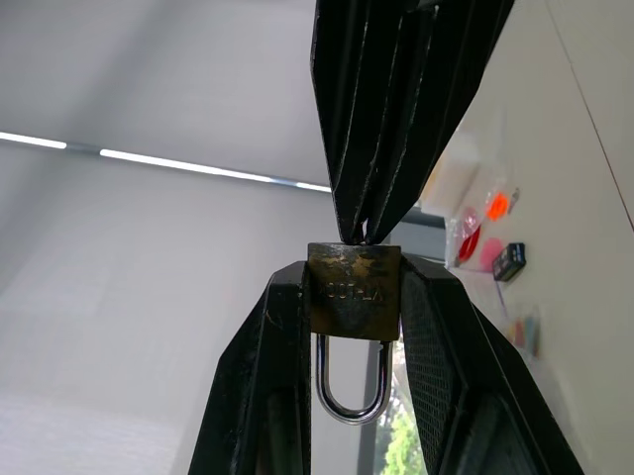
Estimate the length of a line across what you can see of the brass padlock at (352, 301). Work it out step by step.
Actual size ≈ 2.4 cm
Endpoints: (352, 338), (354, 246)
Size in pixels = √((354 − 352)² + (338 − 246)²) = 92 px
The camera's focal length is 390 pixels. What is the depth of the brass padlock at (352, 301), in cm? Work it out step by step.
Distance from the camera = focal length × actual size ÷ size in pixels = 390 × 2.4 ÷ 92 = 10.2 cm
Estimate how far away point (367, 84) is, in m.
0.078
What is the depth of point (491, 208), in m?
0.542
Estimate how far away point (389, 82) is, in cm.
7.7
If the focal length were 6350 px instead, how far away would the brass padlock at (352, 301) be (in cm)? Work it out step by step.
Distance from the camera = focal length × actual size ÷ size in pixels = 6350 × 2.4 ÷ 92 = 165.7 cm
